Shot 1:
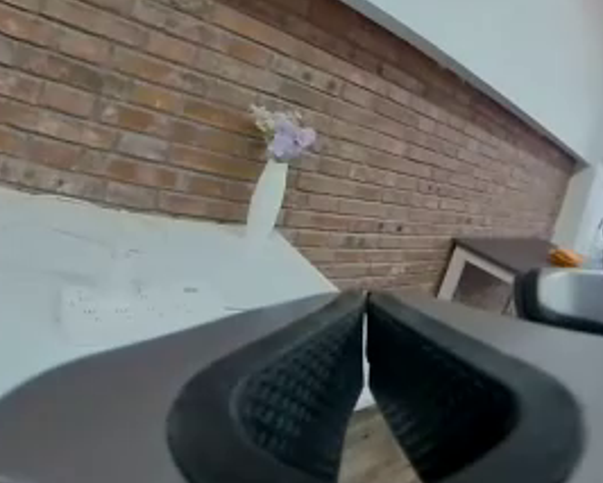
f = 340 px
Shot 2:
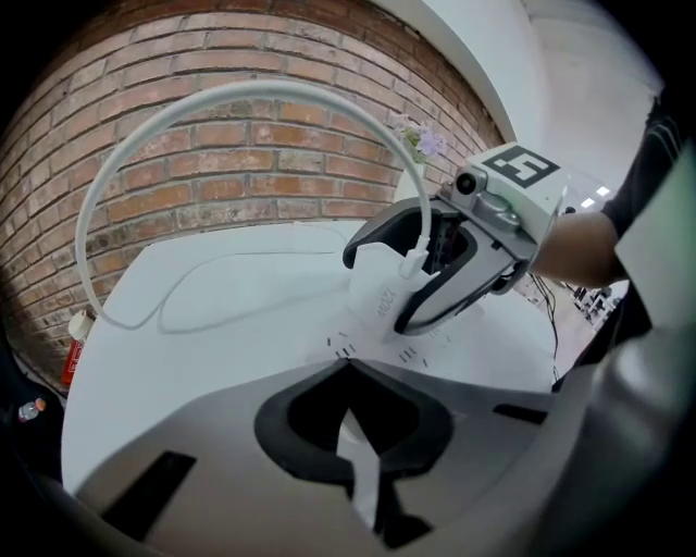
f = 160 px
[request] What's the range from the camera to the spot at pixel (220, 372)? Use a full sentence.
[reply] The camera is separated from the spot at pixel (220, 372) by 4.5 inches.
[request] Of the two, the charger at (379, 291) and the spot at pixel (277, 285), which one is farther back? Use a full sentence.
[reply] Of the charger at (379, 291) and the spot at pixel (277, 285), the one sitting further away is the spot at pixel (277, 285).
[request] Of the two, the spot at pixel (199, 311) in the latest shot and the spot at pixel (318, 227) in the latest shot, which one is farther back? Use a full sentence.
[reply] Of the spot at pixel (199, 311) in the latest shot and the spot at pixel (318, 227) in the latest shot, the more distant from the viewpoint is the spot at pixel (318, 227) in the latest shot.
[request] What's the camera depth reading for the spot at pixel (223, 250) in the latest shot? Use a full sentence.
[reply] By my estimate, the spot at pixel (223, 250) in the latest shot is 10.7 inches from the camera.
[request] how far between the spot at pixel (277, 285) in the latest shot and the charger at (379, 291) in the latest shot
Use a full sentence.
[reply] A straight line from the spot at pixel (277, 285) in the latest shot to the charger at (379, 291) in the latest shot would be 6.3 inches long.
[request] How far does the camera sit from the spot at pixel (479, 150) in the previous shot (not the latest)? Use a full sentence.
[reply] The spot at pixel (479, 150) in the previous shot (not the latest) appears at a camera distance of 55.8 inches.
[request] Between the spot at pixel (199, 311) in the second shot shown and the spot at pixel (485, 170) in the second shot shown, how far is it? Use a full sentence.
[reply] The distance from the spot at pixel (485, 170) in the second shot shown to the spot at pixel (199, 311) in the second shot shown is 12.9 inches.
